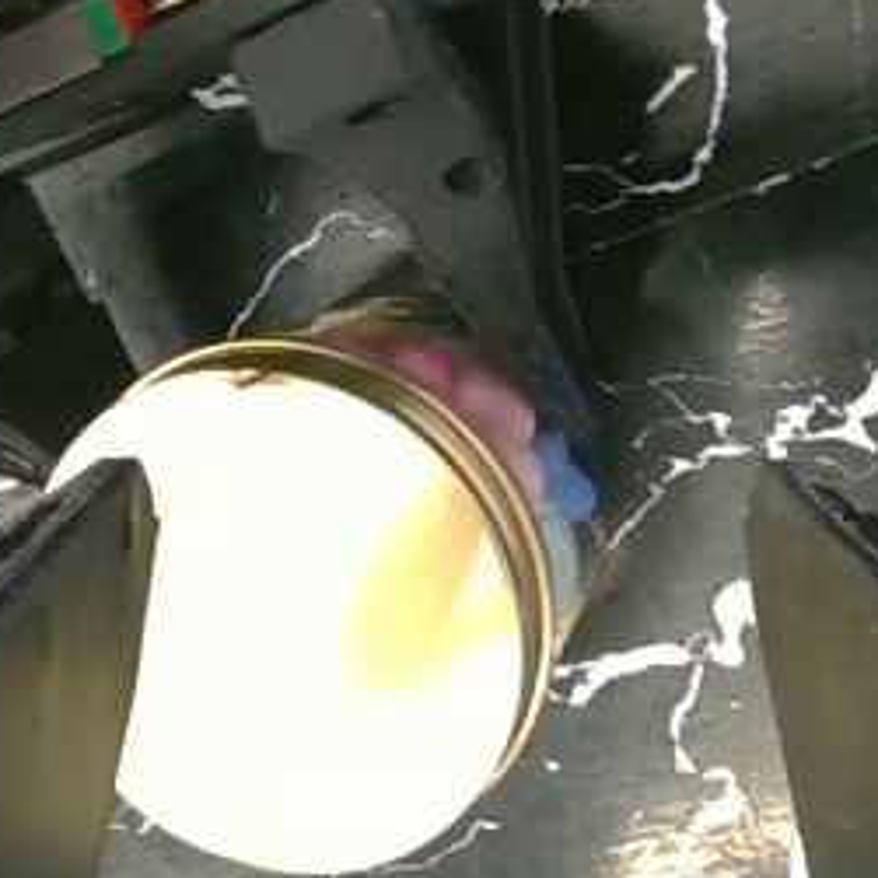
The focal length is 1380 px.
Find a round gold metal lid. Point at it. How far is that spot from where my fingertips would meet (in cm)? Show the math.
Where the fingertips would meet: pixel (448, 491), depth ≈ 14.9 cm
Round gold metal lid: pixel (348, 638), depth ≈ 20.3 cm
Ahead = object depth - fingertip depth = 20.3 - 14.9 = 5.4 cm
Right of the fingertips ≈ -1.6 cm
Down from the fingertips ≈ 2.9 cm
Distance = sqrt(ahead^2 + right^2 + down^2) = sqrt(5.4^2 + (-1.6)^2 + 2.9^2) = 6.3 cm
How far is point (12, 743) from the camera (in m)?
0.102
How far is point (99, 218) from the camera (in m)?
0.288
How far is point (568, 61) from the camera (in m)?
0.250
